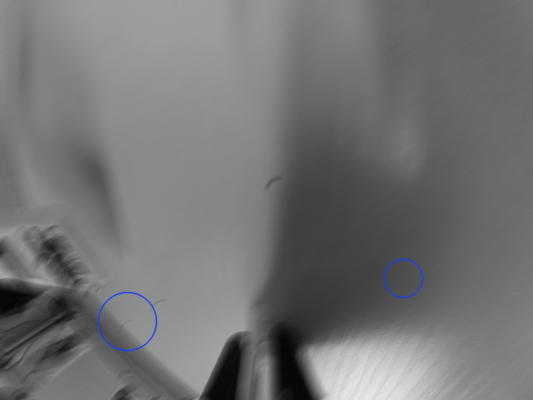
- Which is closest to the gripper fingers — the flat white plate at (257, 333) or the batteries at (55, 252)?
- the flat white plate
